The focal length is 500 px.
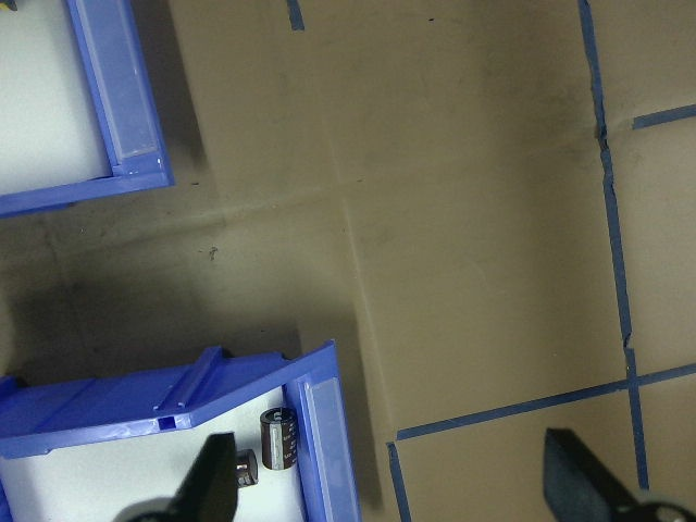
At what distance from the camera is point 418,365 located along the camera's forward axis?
464 millimetres

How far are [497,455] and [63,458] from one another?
389 millimetres

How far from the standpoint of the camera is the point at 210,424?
17.38 inches

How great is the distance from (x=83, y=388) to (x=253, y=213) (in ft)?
0.654

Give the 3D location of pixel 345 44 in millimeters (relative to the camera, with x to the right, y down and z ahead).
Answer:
(-6, -177, 411)

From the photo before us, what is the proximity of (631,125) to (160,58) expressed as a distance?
399mm

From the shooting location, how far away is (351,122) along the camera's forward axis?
421 millimetres

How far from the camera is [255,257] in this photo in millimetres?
437

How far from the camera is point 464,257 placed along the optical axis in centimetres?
44.7

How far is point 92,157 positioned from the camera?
0.397 meters

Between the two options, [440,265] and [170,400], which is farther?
[440,265]

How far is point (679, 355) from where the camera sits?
0.475m

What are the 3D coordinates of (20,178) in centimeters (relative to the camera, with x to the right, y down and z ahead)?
(-26.7, -6.5, 40.2)

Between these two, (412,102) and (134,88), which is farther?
(412,102)

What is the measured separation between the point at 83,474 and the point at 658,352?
0.529m

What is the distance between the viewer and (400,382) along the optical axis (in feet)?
1.530

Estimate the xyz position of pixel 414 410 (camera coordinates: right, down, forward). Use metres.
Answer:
(0.059, 0.141, 0.472)

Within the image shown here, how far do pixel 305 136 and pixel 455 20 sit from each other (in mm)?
155

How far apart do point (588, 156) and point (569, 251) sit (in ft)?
0.279

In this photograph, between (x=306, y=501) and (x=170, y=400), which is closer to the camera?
(x=170, y=400)

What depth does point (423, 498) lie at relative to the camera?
1.613 ft
